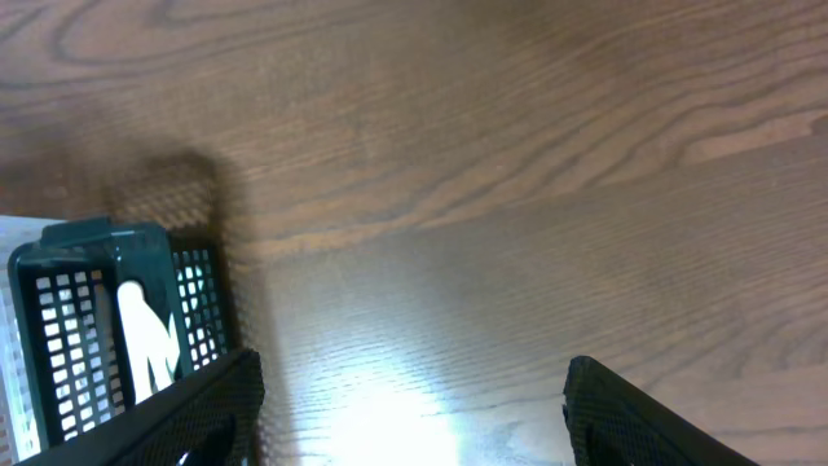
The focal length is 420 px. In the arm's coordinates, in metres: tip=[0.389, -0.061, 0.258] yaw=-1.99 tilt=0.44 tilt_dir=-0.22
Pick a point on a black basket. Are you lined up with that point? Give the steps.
Black basket: pixel (70, 269)
Where the gripper would land: (440, 273)
Error right in the picture ≈ -0.308 m
Error up in the picture ≈ 0.003 m
Picture right, in the arm's axes = (cos(yaw), sin(yaw)) = (cos(-1.99), sin(-1.99)) = (-0.407, -0.913)
Picture up, in the arm's axes = (-sin(yaw), cos(yaw)) = (0.913, -0.407)
Move = error right · picture right + error up · picture up = -0.308 · (-0.407, -0.913) + 0.003 · (0.913, -0.407) = (0.128, 0.280) m
Target = tip + move = (0.389, -0.061) + (0.128, 0.280) = (0.517, 0.219) m
Length of the move = √(0.128² + 0.280²) = 0.308 m
Lined up (within 0.02 m)? 0.308 ≥ 0.02, so no
